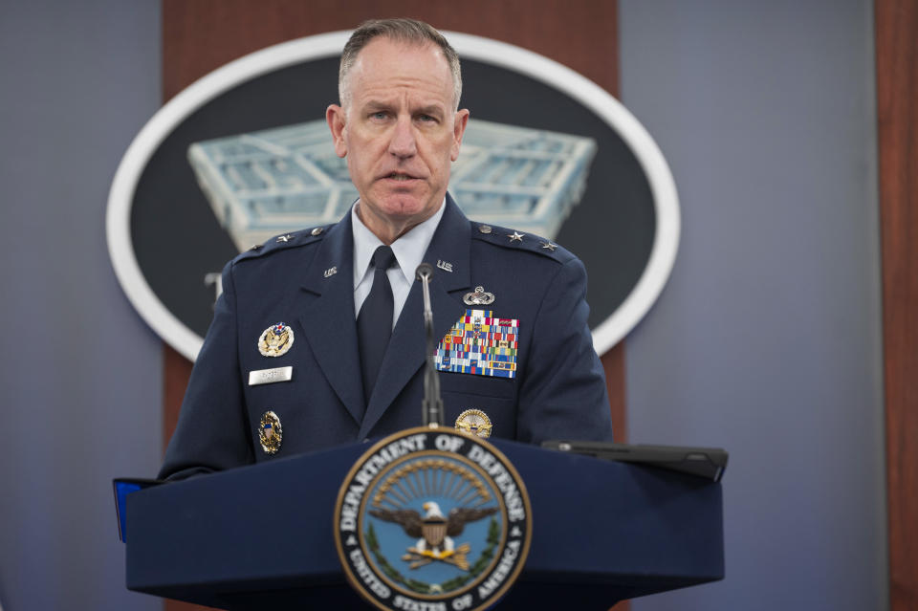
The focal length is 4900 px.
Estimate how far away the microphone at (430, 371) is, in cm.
537.4
